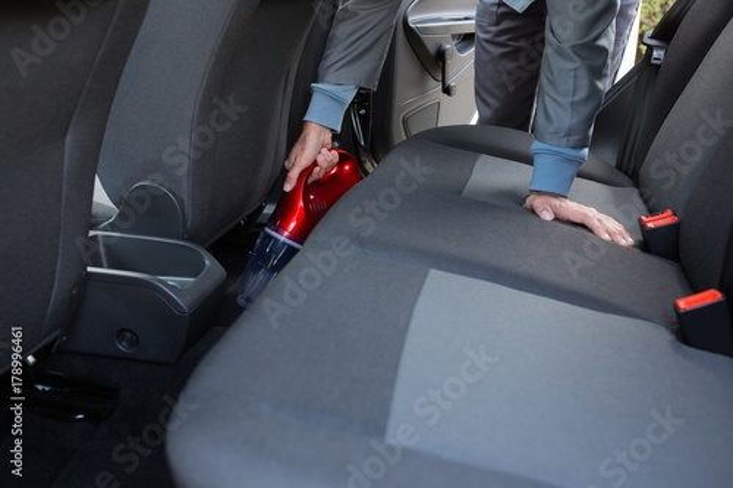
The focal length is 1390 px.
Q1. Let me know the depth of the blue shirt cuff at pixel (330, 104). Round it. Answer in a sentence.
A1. The blue shirt cuff at pixel (330, 104) sits about 2.3 m away.

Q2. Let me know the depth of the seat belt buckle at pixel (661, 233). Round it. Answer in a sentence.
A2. The seat belt buckle at pixel (661, 233) sits about 2.0 m away.

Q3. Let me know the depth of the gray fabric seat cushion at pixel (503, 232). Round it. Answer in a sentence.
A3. The gray fabric seat cushion at pixel (503, 232) sits about 1.9 m away.

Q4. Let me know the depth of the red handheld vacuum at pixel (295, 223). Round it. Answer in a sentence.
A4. The red handheld vacuum at pixel (295, 223) sits about 2.2 m away.

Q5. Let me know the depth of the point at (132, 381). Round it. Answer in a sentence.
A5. The point at (132, 381) sits about 2.1 m away.

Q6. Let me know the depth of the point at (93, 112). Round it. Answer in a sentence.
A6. The point at (93, 112) sits about 1.6 m away.

